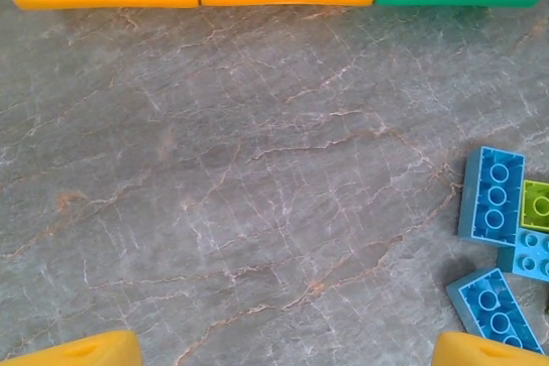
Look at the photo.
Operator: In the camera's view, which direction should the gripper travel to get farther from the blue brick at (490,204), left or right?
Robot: Left.
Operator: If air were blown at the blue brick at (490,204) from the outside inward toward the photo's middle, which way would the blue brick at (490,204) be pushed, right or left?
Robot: Left.
